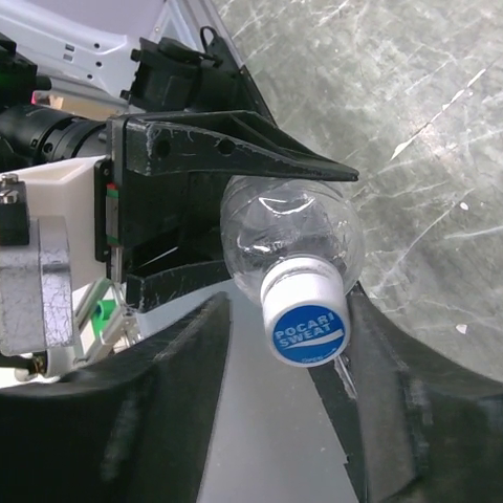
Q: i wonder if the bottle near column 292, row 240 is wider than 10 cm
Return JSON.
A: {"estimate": false}
